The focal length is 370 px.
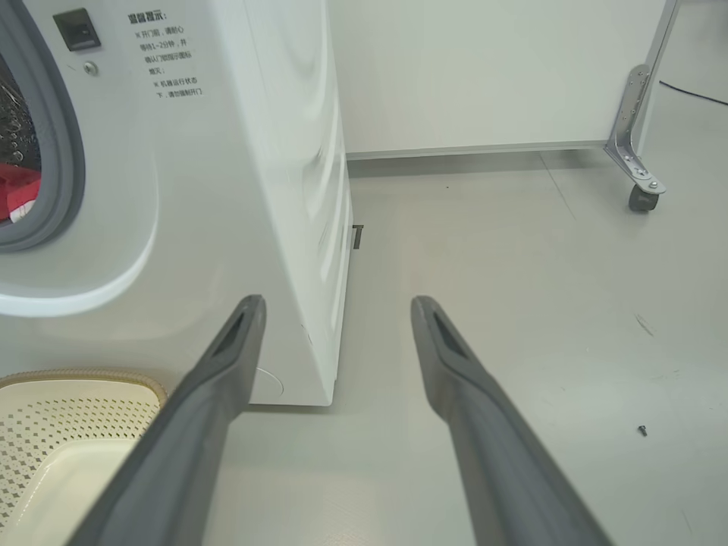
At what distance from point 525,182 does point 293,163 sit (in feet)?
2.402

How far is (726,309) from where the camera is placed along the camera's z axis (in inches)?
24.23

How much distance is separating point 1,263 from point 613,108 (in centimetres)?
107.4

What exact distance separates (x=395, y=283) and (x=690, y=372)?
1.464 ft

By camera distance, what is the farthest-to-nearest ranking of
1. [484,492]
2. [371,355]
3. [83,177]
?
[371,355] > [83,177] > [484,492]

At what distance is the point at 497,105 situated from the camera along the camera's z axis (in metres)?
0.839

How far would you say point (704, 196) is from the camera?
2.754 ft

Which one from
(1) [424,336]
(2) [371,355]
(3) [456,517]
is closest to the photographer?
(1) [424,336]

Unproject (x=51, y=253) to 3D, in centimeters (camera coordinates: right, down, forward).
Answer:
(-31.5, -2.1, 33.7)

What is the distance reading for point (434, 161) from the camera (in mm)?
1034

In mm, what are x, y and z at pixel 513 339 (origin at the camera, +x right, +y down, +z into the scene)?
(229, 103, 600)

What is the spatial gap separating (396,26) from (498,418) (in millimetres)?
840

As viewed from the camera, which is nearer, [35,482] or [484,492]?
[484,492]

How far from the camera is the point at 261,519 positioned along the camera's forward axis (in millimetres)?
414

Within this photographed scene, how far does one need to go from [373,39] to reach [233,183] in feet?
2.111

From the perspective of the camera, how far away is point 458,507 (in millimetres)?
420

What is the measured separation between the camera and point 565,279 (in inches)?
27.07

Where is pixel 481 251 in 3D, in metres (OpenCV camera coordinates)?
(0.224, -0.043, 0.760)

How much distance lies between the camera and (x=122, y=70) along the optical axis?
22.6 centimetres

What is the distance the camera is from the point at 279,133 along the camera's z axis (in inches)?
12.25

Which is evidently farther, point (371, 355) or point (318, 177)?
point (371, 355)

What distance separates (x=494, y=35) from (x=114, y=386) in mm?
874

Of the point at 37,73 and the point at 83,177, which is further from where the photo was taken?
the point at 83,177
